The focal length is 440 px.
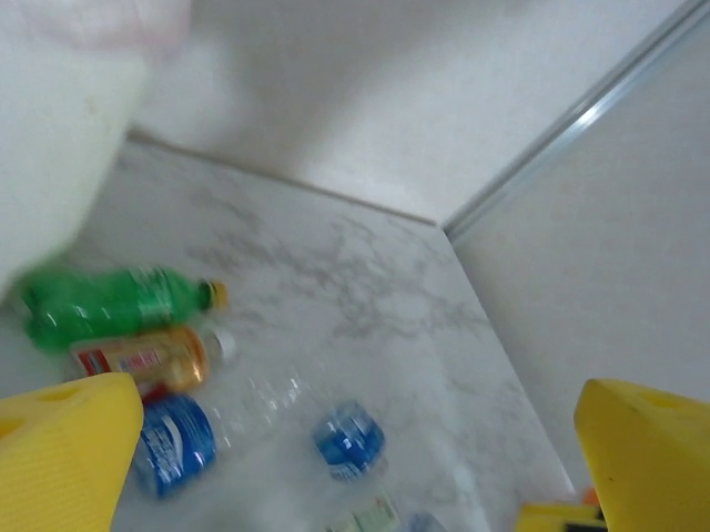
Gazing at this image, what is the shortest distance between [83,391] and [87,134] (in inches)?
8.62

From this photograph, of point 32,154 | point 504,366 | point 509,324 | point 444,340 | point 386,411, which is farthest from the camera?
point 509,324

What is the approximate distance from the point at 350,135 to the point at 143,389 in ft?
1.523

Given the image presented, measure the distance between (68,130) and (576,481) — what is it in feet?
2.651

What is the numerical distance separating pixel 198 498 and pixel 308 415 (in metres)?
0.137

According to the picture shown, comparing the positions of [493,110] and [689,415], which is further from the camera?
[493,110]

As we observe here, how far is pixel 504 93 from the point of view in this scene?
0.675m

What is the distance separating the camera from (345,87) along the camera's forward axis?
1.893 ft

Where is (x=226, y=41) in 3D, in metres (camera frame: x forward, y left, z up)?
(0.482, 0.142, 0.249)

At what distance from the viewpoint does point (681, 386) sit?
1.999 ft

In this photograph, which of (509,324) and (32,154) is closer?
(32,154)

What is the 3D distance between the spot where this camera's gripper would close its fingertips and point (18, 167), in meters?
0.242

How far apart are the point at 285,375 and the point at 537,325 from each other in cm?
51.7

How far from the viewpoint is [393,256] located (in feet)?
2.414

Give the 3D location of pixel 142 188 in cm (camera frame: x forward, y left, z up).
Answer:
(50.0, 24.4, 8.7)

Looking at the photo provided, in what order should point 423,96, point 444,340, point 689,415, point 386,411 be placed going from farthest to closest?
point 444,340 → point 423,96 → point 386,411 → point 689,415

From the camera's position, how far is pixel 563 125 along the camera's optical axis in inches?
30.28

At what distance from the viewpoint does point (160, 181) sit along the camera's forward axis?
0.523m

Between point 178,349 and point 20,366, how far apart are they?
0.114 metres

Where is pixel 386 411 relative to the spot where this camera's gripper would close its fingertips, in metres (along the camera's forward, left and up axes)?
(0.424, -0.039, -0.147)

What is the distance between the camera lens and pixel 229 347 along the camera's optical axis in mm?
398

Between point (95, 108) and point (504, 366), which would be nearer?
point (95, 108)

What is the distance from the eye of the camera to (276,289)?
1.748 ft

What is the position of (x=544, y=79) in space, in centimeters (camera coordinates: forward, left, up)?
(67.4, -29.8, 29.0)

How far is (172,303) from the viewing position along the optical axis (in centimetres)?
37.4

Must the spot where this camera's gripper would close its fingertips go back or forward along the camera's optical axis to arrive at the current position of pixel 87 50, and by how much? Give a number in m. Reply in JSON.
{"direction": "forward", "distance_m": 0.101}

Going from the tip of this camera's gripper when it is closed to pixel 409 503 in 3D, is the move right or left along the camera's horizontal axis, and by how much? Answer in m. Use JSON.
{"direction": "right", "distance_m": 0.059}
